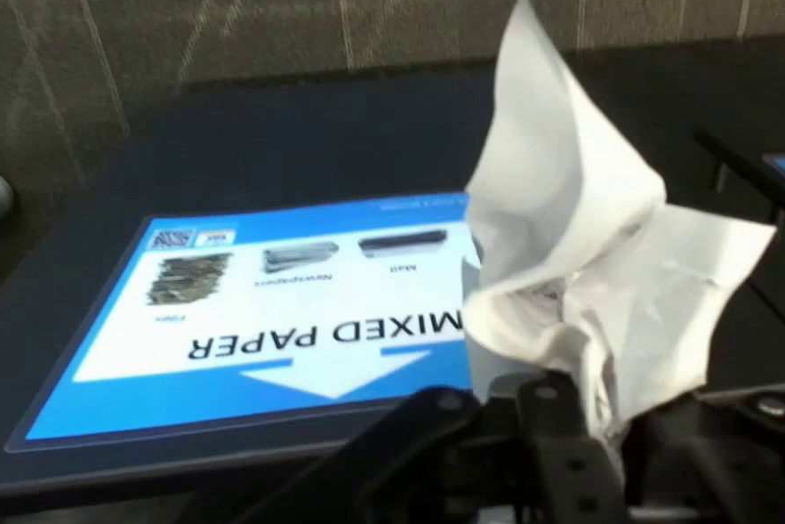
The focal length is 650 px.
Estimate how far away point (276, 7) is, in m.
0.817
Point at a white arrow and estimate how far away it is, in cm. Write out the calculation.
Location: (327, 374)
Edge pixels: (279, 385), (427, 354)
Span in the image = √((427 - 279)² + (385 - 354)²) = 151 px
True span ≈ 7.5 cm
Depth = focal length · true span / span in the image = 650 · 7.5 / 151 = 32.3 cm
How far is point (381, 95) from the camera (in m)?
0.728
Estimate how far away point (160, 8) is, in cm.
80.2
